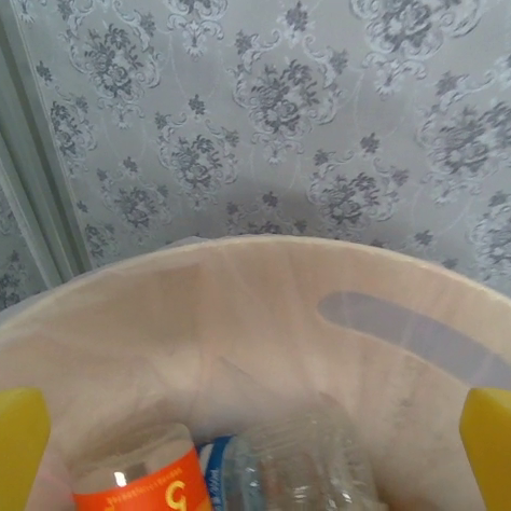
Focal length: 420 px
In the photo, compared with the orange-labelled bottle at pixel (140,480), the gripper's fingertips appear higher.
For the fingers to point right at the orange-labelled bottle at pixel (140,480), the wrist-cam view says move down.
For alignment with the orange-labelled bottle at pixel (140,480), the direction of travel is left.
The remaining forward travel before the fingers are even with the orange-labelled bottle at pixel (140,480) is 2 inches.
